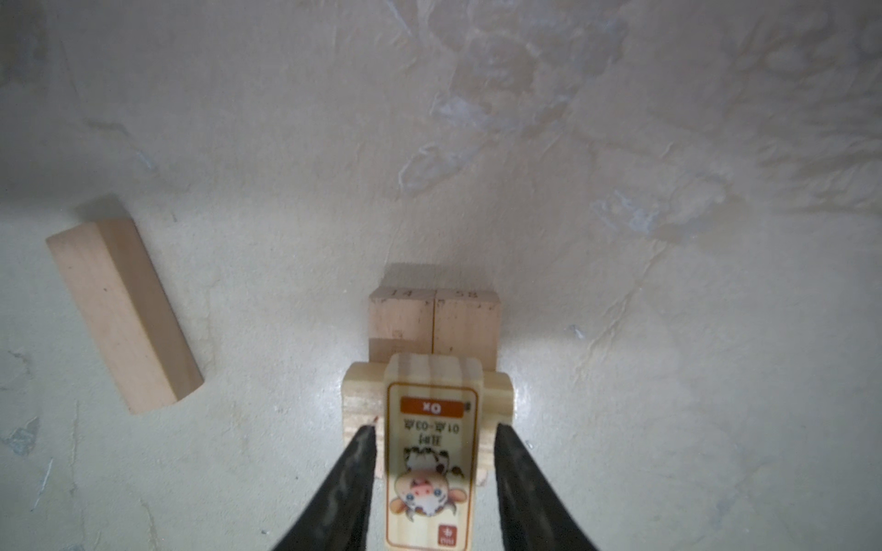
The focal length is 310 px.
To face the printed block seen at (430, 476) head-on, the hand should translate 0.1 cm left and 0.9 cm down.
The estimated depth of the printed block seen at (430, 476) from the camera is 9.6 cm.
